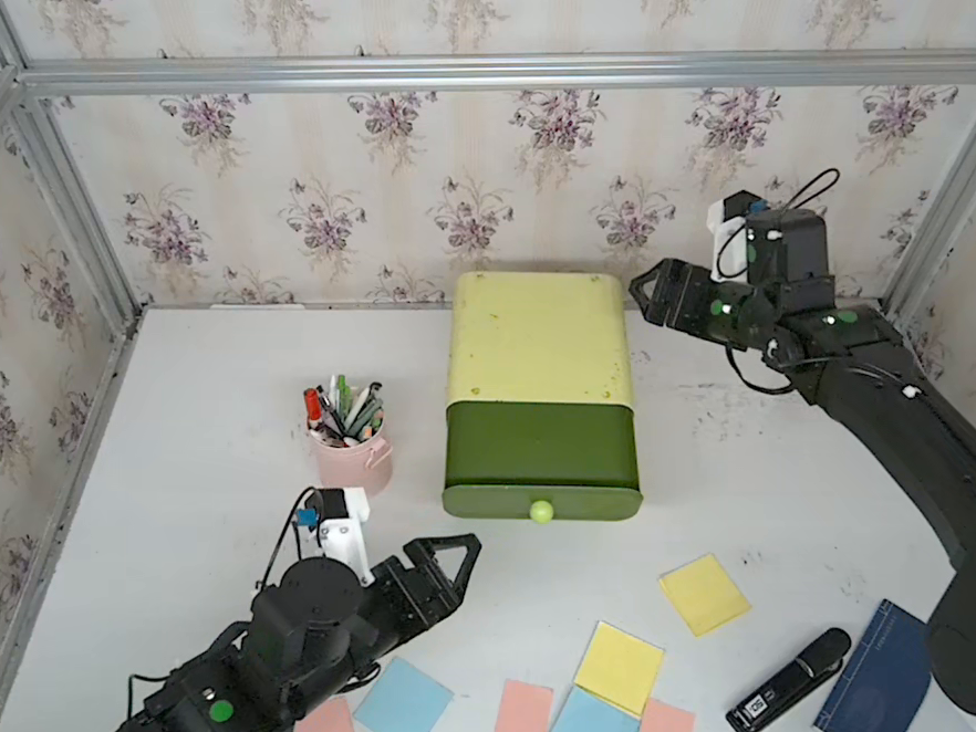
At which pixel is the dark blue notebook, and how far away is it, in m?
(875, 693), 0.855 m
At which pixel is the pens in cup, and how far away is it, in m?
(336, 411), 0.984 m
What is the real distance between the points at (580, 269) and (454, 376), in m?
0.448
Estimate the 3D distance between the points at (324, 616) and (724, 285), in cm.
47.8
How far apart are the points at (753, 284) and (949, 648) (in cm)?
32.4
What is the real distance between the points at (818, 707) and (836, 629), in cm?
8.4
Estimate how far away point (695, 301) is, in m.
0.782
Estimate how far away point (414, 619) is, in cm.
64.4
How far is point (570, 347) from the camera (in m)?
0.884
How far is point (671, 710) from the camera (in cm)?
86.1
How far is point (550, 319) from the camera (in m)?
0.910
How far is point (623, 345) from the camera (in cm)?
89.8
